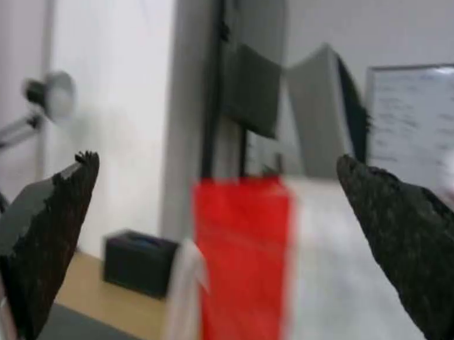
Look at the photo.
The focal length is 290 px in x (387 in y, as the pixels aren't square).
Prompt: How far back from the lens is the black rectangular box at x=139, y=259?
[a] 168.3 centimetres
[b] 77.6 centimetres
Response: b

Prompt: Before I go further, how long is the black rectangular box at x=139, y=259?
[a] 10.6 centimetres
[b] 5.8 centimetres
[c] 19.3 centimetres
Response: c

